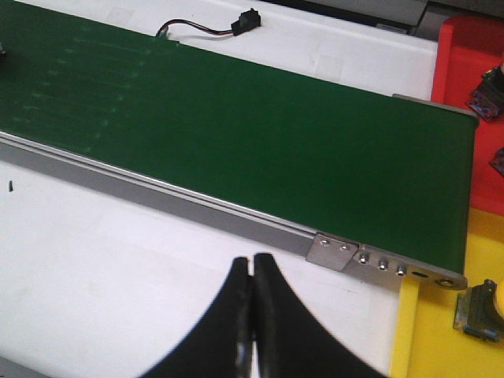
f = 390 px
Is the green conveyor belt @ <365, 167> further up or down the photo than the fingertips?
The green conveyor belt @ <365, 167> is further up in the photo.
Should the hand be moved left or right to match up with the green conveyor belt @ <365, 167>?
Pretty sure it's right.
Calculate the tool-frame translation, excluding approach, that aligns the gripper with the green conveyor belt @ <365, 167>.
Shift 9.3 cm right and 3.4 cm down.
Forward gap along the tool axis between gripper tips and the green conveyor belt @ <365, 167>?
21.3 cm forward.
